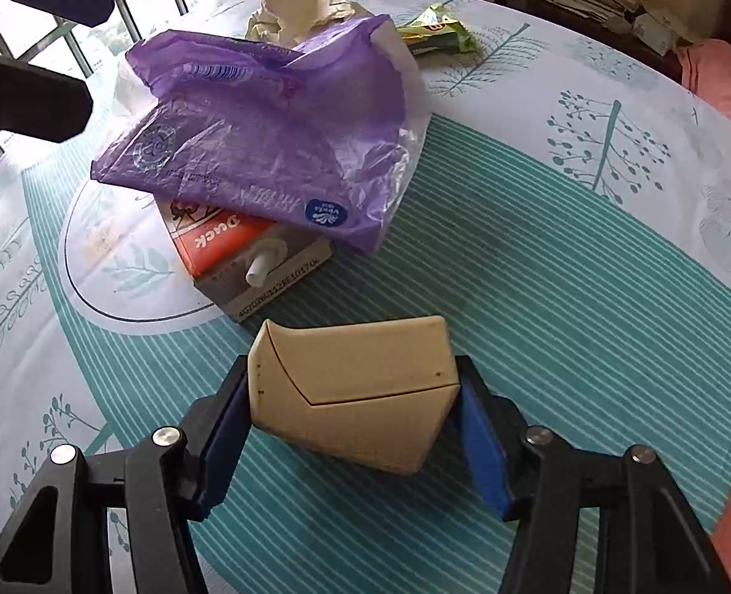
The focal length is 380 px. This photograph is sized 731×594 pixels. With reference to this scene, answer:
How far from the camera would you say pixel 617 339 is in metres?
0.128

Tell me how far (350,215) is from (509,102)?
155mm

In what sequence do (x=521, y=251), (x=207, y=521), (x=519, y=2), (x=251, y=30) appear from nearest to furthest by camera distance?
1. (x=207, y=521)
2. (x=521, y=251)
3. (x=251, y=30)
4. (x=519, y=2)

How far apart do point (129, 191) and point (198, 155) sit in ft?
0.376

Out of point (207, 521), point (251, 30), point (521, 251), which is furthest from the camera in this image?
point (251, 30)

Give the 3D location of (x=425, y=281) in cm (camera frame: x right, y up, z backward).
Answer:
(2.4, 0.6, -14.9)

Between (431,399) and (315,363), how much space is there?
1.25 inches

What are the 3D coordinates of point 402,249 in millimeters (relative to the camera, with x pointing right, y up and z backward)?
(16, 20, -156)

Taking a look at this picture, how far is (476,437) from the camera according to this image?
0.283 feet

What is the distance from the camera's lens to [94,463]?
0.063 m

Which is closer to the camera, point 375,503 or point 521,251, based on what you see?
point 375,503

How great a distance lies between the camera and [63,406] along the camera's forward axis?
0.439 feet

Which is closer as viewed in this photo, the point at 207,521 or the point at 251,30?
the point at 207,521

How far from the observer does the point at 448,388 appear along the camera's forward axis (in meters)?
0.096

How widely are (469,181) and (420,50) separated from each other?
125 mm

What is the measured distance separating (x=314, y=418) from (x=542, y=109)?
0.215 metres

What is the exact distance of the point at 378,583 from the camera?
0.324 ft

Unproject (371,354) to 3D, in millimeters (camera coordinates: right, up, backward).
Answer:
(1, -15, -100)

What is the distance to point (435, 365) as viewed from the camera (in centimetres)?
9.9

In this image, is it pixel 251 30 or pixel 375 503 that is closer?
pixel 375 503

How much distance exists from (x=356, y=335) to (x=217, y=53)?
4.86 inches

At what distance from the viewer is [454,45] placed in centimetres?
21.8

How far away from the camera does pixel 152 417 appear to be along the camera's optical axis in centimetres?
13.1
